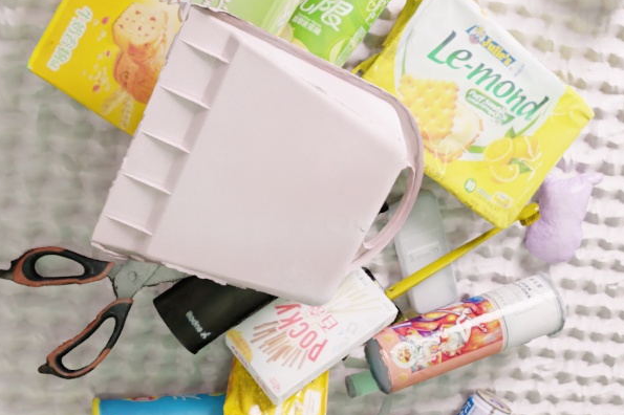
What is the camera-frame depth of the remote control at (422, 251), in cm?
102.7
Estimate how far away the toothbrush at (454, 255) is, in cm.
102.3
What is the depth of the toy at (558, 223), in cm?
105.4
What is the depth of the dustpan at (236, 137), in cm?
85.2
